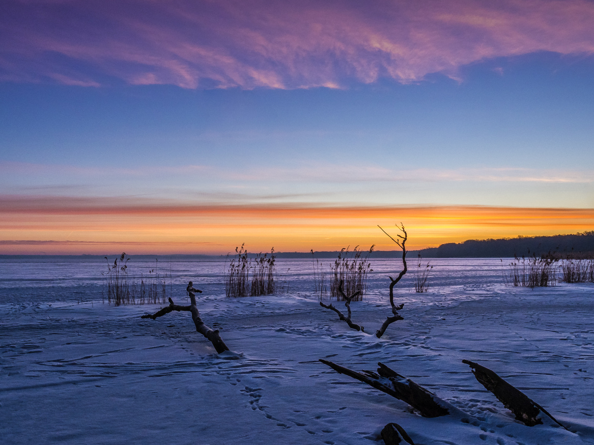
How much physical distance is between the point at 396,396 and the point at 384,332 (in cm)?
340

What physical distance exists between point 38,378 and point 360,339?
4061 millimetres

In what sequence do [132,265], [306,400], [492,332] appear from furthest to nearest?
[132,265] → [492,332] → [306,400]

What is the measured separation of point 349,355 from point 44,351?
394 centimetres

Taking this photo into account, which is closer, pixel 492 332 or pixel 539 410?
pixel 539 410

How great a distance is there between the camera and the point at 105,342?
574 centimetres

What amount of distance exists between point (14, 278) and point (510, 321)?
2114 centimetres

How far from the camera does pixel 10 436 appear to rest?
2647mm

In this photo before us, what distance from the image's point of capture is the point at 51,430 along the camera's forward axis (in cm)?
276

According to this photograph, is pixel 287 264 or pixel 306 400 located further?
pixel 287 264

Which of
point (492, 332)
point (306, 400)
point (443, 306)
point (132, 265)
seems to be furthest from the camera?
point (132, 265)

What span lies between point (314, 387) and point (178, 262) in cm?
4954

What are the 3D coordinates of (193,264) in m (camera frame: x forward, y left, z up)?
(43.25, 11.22, -4.64)

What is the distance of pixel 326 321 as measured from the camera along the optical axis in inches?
306

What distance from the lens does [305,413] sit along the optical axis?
312cm

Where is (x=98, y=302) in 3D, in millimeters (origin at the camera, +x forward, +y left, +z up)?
(10655, 5353, -2179)

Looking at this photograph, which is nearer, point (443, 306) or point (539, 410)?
point (539, 410)

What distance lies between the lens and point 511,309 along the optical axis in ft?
30.0

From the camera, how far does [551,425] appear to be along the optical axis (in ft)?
9.18

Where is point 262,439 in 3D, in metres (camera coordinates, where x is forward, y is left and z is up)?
(2.69, 0.24, -1.45)

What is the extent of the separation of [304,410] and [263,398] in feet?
1.44

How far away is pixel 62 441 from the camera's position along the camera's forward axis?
2.59 meters

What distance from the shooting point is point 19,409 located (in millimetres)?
3131
